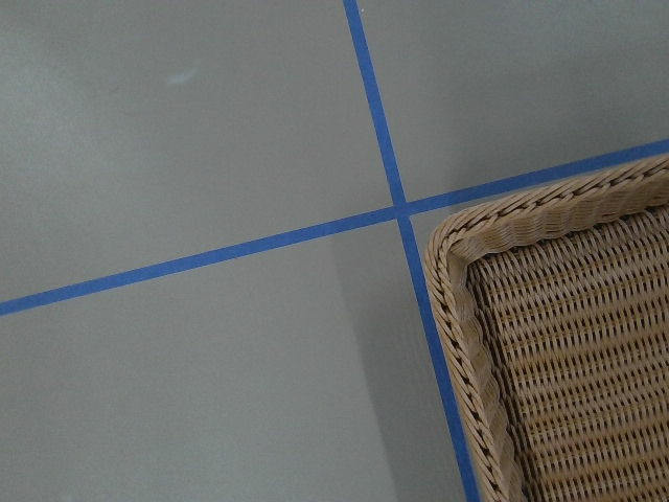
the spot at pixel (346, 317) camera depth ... 378 millimetres
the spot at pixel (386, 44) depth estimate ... 384 millimetres
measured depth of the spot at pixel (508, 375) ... 361 millimetres
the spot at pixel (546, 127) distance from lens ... 378 millimetres
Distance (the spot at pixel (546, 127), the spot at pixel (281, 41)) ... 219 millimetres
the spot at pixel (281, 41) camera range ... 387 millimetres
